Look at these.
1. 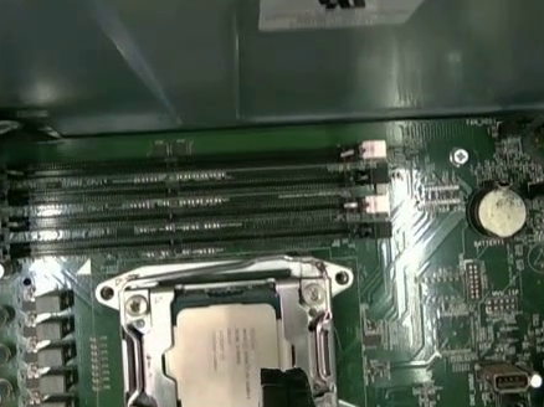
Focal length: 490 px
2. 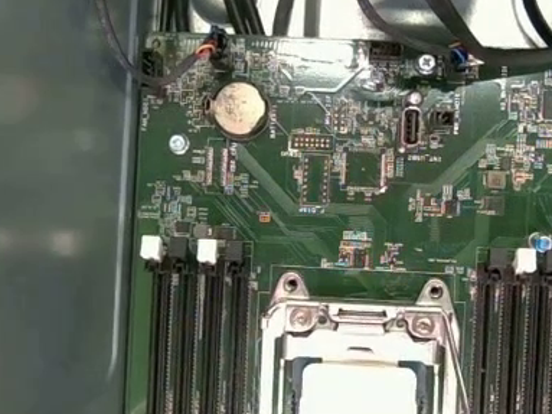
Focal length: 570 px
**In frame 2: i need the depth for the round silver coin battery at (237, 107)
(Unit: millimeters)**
Approximately 221 mm.

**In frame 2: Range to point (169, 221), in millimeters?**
That's 228 mm.

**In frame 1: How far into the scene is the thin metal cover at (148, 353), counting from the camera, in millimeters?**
About 190 mm.

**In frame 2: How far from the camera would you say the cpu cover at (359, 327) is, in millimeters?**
212 mm.

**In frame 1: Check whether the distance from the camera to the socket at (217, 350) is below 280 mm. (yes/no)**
yes

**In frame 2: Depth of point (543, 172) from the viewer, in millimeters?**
Somewhere near 211 mm.

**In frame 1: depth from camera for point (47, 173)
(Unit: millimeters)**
I'd say 192 mm.

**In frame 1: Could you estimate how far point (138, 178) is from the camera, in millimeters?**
I'd estimate 194 mm.

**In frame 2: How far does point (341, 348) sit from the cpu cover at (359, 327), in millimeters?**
It comes to 10 mm.

